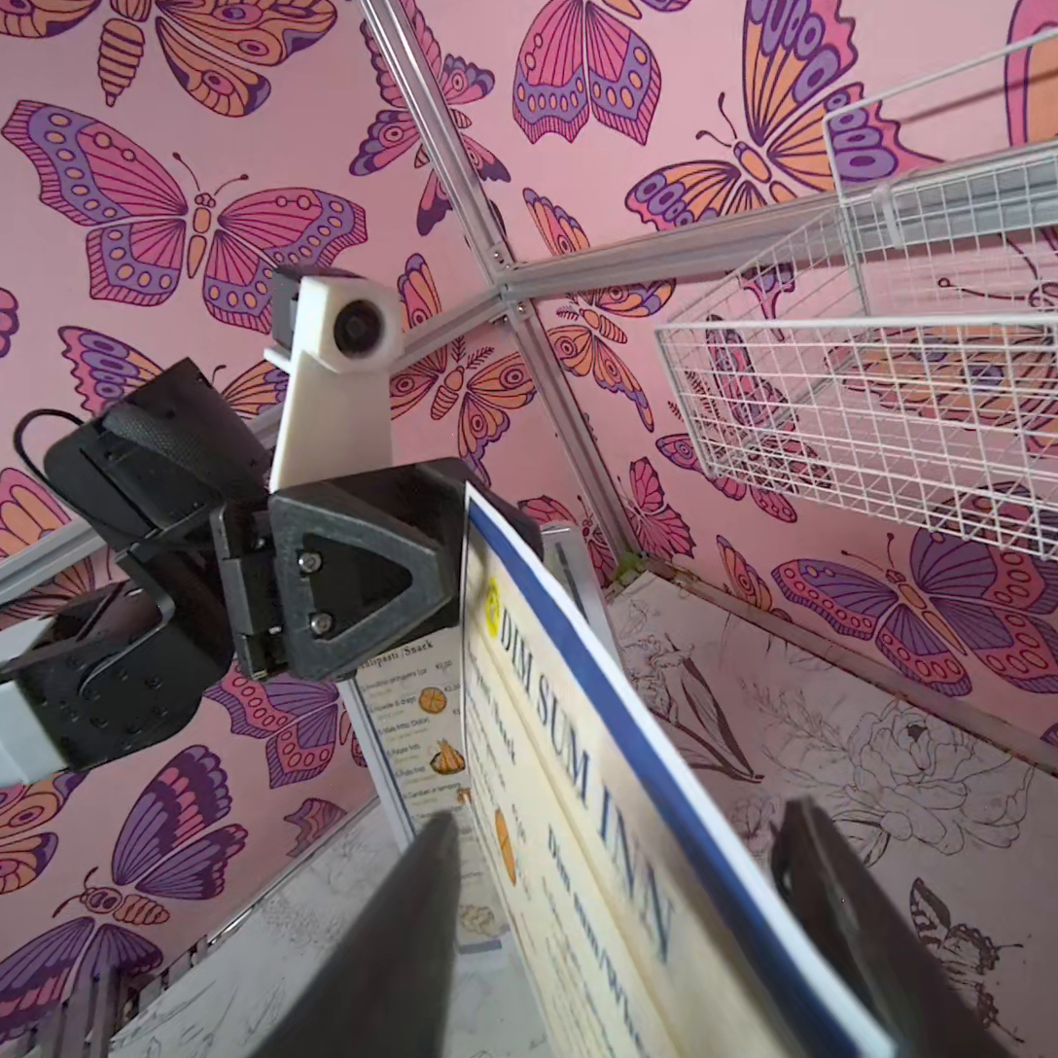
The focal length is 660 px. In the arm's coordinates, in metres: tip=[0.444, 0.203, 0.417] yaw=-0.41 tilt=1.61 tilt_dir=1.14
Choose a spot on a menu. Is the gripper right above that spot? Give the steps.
Menu: pixel (615, 832)
Spot straight below the gripper: below the image
Gap right in the image ≈ -0.007 m
Gap up in the image ≈ 0.013 m
Image right, in the arm's axes = (cos(yaw), sin(yaw)) = (cos(-0.41), sin(-0.41)) = (0.917, -0.399)
Image up, in the arm's axes = (-sin(yaw), cos(yaw)) = (0.399, 0.917)
Move = gap right · image right + gap up · image up = -0.007 · (0.917, -0.399) + 0.013 · (0.399, 0.917) = (-0.001, 0.015) m
Goal = tip + move = (0.444, 0.203) + (-0.001, 0.015) = (0.443, 0.218) m
Length of the move = √((-0.001)² + 0.015²) = 0.015 m
Lined up (within 0.02 m)? 0.015 < 0.02, so yes
